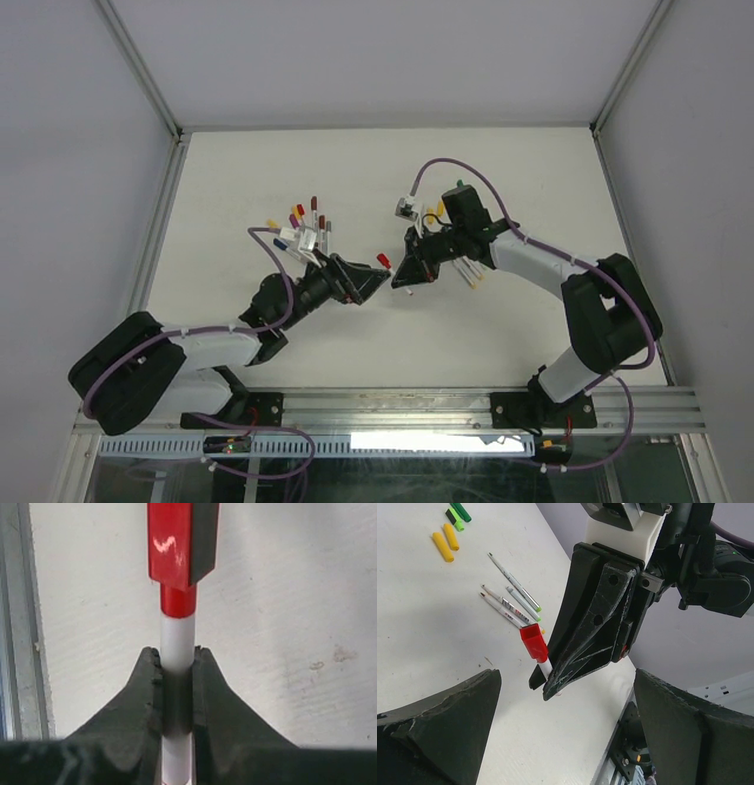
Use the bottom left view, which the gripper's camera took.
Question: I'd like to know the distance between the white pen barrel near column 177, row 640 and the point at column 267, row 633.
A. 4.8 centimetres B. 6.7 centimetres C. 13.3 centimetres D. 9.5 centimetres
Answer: C

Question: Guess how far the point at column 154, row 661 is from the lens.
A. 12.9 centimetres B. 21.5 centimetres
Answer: A

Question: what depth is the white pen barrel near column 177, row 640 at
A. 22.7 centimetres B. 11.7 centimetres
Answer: B

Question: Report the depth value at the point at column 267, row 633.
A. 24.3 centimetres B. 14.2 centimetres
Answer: A

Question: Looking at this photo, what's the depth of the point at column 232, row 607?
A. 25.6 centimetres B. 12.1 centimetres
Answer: A

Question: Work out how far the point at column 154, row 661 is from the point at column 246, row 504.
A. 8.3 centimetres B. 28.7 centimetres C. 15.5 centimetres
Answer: C

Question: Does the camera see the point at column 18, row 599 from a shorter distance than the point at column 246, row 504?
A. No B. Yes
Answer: A

